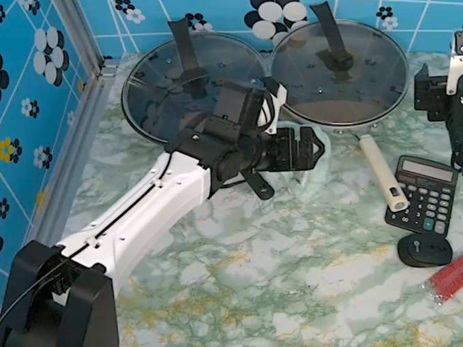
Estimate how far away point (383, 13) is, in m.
1.168
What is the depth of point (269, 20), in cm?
118.8
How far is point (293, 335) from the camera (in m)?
0.836
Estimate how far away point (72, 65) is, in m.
1.181
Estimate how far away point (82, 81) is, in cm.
123.2
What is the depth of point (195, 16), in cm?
116.8
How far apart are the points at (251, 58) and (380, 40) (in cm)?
30.8
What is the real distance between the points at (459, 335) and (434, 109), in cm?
39.4
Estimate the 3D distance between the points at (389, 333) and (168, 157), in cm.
50.6
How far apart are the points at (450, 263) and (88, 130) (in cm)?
81.2
